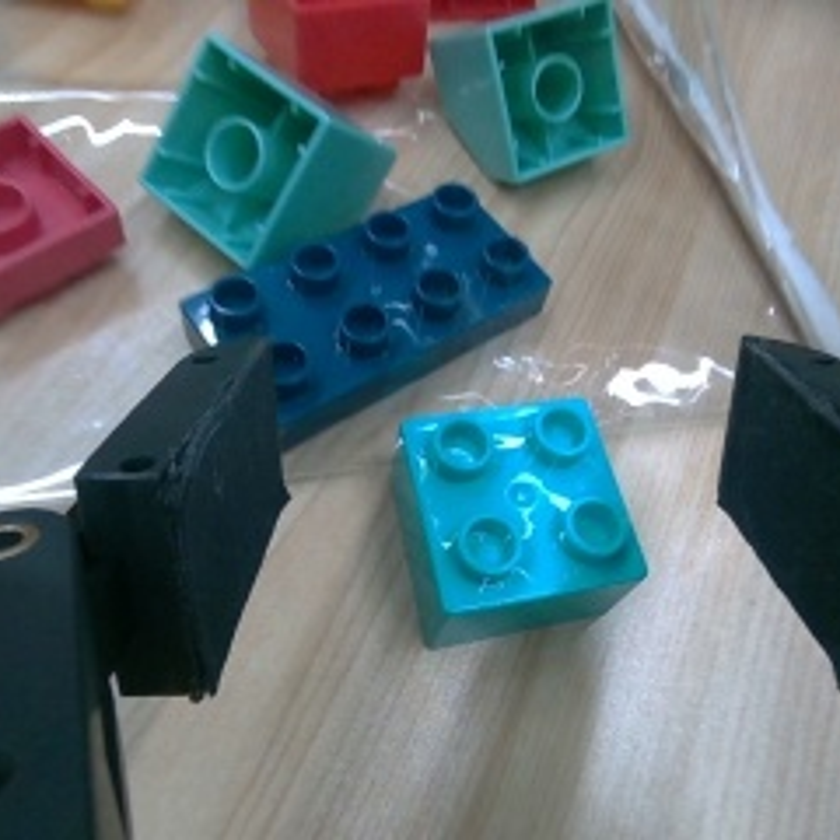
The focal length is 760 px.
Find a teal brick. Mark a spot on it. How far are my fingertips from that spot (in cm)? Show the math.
Where the fingertips would meet: at (491, 387), depth ≈ 10.8 cm
Teal brick: at (523, 68), depth ≈ 16.5 cm
Forward = object depth - fingertip depth = 16.5 - 10.8 = 5.7 cm
Right of the fingertips ≈ 0.9 cm
Down from the fingertips ≈ -7.2 cm
Total distance = sqrt(forward^2 + right^2 + down^2) = sqrt(5.7^2 + 0.9^2 + (-7.2)^2) = 9.2 cm
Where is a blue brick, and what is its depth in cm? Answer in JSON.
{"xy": [390, 295], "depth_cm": 14.1}
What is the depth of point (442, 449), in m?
0.117
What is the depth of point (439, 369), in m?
0.147
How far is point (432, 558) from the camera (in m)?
0.108
